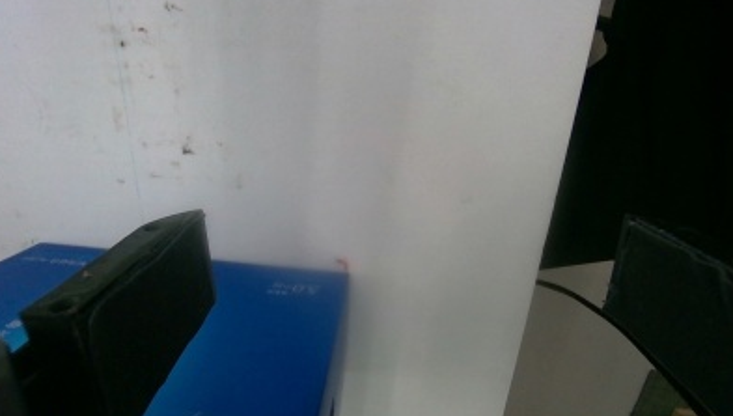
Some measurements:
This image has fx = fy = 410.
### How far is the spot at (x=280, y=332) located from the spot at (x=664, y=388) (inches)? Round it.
53

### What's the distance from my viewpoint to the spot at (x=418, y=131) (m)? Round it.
0.27

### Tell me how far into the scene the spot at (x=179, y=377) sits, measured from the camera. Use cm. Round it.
21

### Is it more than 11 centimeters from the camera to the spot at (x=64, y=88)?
yes

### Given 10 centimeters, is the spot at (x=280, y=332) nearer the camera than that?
no

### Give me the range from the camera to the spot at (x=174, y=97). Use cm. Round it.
27

